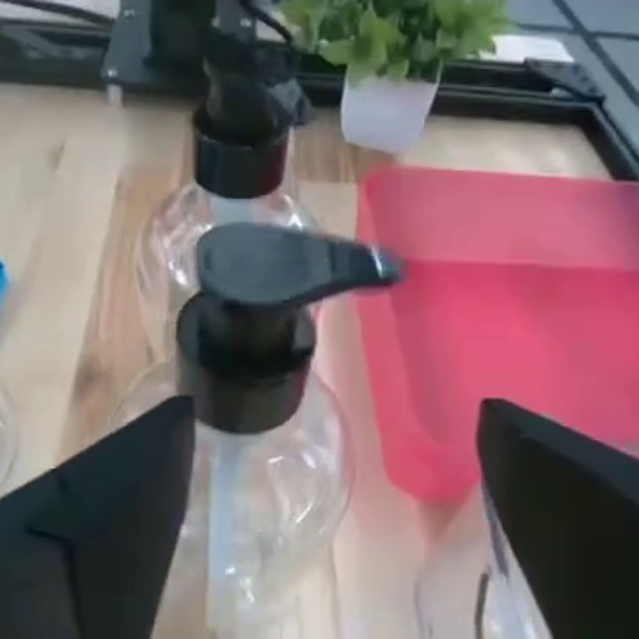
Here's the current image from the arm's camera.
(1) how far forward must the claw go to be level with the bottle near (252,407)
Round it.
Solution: Roughly 1 in
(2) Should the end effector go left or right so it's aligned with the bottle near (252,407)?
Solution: Left
